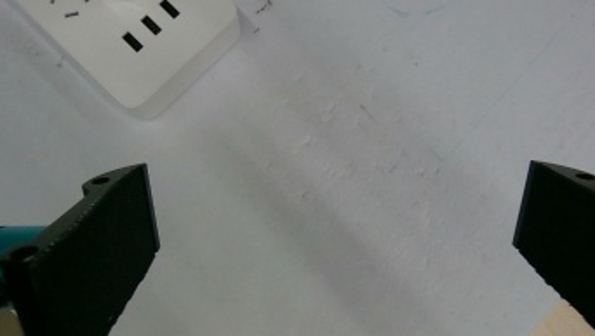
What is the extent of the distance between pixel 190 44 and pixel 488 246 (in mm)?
225

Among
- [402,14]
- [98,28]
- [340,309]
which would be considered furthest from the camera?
[402,14]

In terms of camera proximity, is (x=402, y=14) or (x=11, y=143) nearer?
(x=11, y=143)

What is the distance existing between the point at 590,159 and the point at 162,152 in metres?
0.288

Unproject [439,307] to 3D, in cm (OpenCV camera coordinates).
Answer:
(9.1, 9.0, 24.1)

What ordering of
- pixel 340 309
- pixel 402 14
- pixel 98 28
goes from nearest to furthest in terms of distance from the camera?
pixel 98 28 → pixel 340 309 → pixel 402 14

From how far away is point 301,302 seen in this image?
0.233 meters

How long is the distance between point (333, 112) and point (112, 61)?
0.132 m

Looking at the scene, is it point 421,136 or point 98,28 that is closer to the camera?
point 98,28

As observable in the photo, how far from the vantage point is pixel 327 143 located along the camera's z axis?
244mm

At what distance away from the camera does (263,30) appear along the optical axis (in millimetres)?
247

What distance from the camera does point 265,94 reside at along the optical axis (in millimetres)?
243

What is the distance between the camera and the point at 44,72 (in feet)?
0.760

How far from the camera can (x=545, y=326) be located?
258 millimetres

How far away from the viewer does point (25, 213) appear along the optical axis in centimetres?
22.3

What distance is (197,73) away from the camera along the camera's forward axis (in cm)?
23.3

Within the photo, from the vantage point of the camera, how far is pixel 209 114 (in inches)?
9.41

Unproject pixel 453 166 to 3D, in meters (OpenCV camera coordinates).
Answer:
(0.103, -0.001, 0.251)

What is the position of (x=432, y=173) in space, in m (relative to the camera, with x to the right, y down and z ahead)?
(0.089, 0.004, 0.249)

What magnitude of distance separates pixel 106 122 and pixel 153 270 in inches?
3.75

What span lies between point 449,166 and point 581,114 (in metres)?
0.105

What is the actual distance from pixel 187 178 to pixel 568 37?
0.280m
